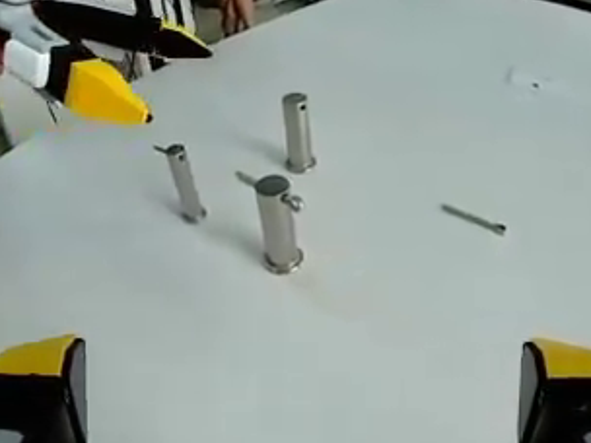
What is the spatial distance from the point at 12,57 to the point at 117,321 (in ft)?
0.561

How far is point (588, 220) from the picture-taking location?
0.265m

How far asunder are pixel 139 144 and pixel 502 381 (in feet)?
1.255

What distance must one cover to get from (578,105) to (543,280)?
29.0 centimetres

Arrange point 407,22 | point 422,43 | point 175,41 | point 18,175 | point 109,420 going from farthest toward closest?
1. point 407,22
2. point 422,43
3. point 18,175
4. point 175,41
5. point 109,420

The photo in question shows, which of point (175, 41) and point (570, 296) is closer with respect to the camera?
point (570, 296)

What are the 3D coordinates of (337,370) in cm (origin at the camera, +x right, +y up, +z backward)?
(2.3, -8.1, -21.3)

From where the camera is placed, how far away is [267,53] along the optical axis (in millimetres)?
564

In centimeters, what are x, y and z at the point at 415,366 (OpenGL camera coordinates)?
(6.5, -8.0, -20.9)

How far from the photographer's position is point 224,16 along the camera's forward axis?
2031 mm

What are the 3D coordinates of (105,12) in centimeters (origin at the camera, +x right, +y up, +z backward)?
(-14.2, 15.1, -25.3)

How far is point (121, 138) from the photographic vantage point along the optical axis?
0.414 m

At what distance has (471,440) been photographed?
6.77 inches

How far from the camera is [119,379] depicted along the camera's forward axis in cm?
21.2

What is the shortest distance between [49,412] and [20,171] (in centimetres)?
41.7

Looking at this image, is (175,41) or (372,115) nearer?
(175,41)

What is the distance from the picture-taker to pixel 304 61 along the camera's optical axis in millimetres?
528

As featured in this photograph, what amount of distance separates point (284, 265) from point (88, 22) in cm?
22.6

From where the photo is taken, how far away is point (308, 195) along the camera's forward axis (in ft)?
1.055

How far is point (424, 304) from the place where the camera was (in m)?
0.238

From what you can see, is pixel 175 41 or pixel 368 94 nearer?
pixel 175 41

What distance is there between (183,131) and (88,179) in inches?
4.45

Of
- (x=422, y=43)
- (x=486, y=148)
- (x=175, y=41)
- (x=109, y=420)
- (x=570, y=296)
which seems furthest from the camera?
(x=422, y=43)
